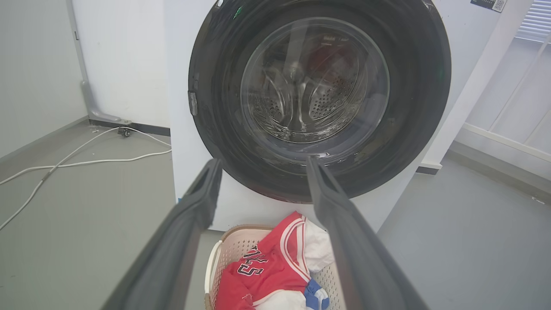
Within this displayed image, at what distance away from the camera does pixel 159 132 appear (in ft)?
3.818

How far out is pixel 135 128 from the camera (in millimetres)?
1148

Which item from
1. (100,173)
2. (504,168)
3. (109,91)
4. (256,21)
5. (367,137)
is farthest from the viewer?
(504,168)

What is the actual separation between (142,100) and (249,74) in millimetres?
887

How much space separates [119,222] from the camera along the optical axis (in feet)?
2.207

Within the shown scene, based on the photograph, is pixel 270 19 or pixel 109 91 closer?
pixel 270 19

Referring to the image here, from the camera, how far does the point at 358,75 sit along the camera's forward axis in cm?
43.7

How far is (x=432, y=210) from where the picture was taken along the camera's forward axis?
0.954 meters

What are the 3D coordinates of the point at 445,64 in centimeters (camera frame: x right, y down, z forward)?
(29.4, -14.3, 34.9)

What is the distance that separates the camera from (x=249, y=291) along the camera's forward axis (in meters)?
0.456

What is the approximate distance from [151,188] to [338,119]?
0.743 meters

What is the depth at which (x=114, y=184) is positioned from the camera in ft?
2.661

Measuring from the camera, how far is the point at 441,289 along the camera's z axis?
0.627 metres

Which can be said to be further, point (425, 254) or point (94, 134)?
point (94, 134)

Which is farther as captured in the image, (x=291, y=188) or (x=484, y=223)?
(x=484, y=223)

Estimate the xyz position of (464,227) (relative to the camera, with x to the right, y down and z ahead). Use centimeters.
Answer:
(82.9, 34.3, 88.1)

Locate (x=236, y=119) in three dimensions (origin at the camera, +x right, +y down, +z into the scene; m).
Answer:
(-0.082, -0.065, 0.464)

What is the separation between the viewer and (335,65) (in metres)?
0.440

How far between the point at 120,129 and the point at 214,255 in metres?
1.003

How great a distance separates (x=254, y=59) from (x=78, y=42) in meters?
1.043

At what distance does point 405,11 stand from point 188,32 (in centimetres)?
37.3

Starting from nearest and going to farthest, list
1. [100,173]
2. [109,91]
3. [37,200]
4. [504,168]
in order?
[37,200] < [100,173] < [109,91] < [504,168]

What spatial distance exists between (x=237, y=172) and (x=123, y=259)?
16.74 inches
